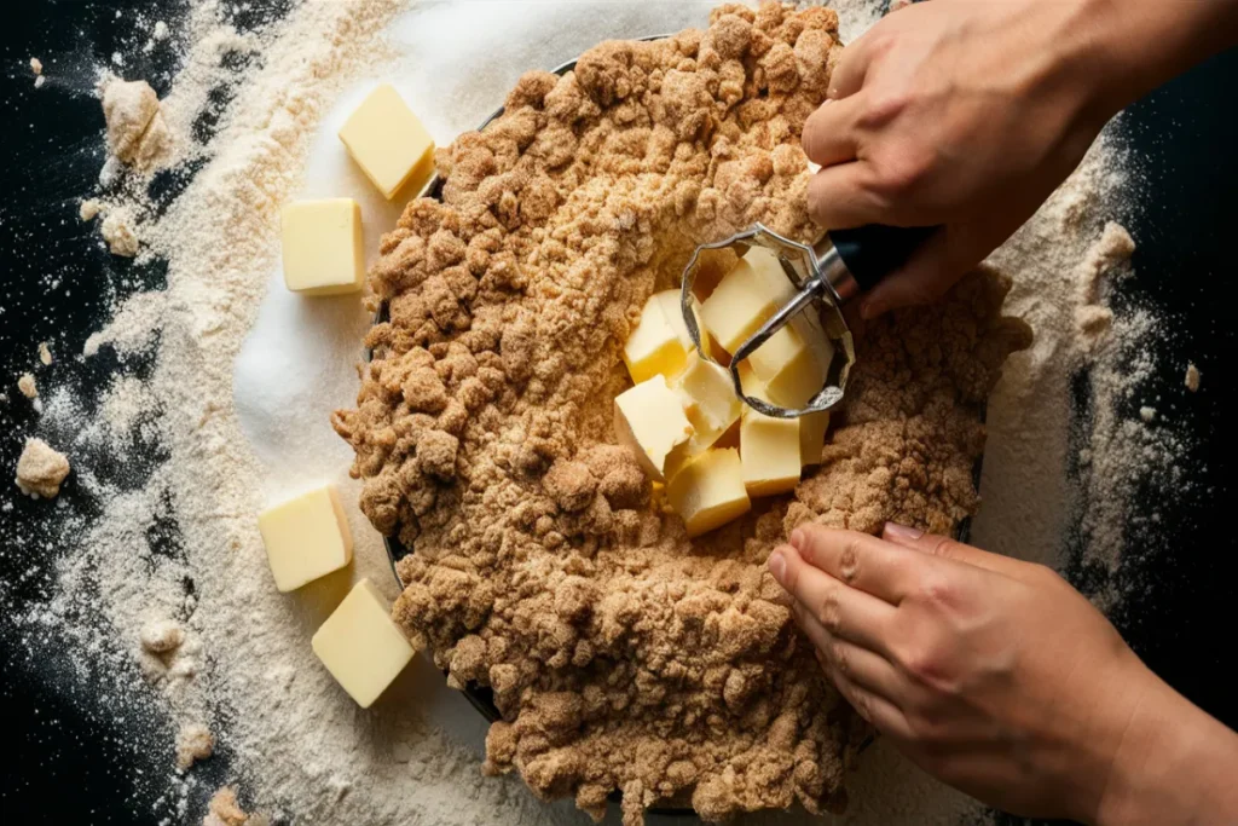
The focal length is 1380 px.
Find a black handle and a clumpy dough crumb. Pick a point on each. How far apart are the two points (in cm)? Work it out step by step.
Black handle: at (878, 249), depth ≈ 54.2 cm
Clumpy dough crumb: at (136, 122), depth ≈ 68.9 cm
Gap in the image plane ≈ 35.2 cm
Depth gap = 68.9 - 54.2 = 14.7 cm
Distance = √(gap in the image plane² + depth gap²) = √(35.2² + 14.7²) = 38.1 cm
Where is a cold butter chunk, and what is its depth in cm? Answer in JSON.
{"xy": [363, 643], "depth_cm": 64.7}
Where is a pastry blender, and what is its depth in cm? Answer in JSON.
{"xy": [816, 294], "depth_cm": 55.8}
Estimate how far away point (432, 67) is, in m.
0.697
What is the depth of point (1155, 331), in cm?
68.0
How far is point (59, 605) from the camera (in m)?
0.681
